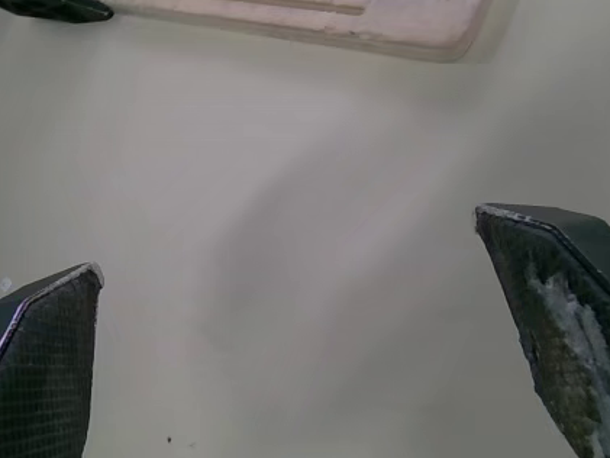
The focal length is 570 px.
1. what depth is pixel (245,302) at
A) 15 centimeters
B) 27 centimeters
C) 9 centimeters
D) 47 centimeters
A
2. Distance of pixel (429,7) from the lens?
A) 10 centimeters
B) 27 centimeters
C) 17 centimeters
C
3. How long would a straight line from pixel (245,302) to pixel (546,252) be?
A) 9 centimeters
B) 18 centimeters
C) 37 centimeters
A
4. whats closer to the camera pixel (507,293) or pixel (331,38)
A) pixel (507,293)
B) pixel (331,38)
A
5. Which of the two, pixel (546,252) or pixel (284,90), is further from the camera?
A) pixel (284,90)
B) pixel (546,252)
A
